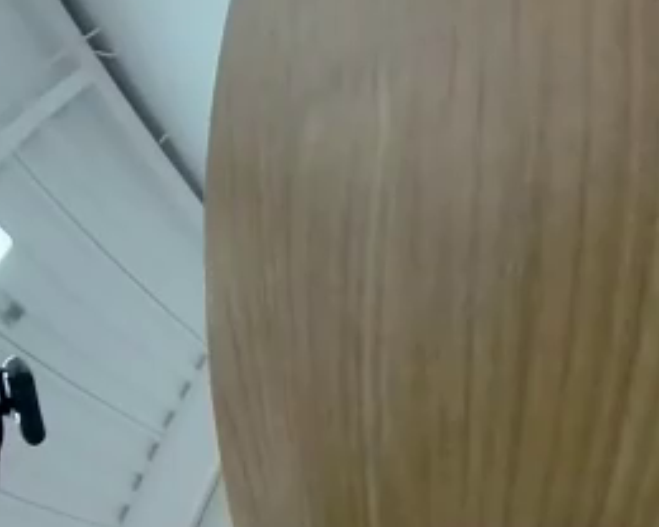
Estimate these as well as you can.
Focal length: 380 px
Question: What's the straight distance from point (155, 500) over to point (186, 277) (feet)? Return JSON.
Answer: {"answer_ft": 4.9}

Question: Find the depth of point (198, 229). I need it in feet. Return JSON.
Answer: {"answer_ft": 9.5}

Question: distance camera point (117, 442)
I need it in feet. Return JSON.
Answer: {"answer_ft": 7.6}

Question: What's the distance from my viewpoint to point (186, 277) (feet)? Return JSON.
Answer: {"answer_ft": 9.3}

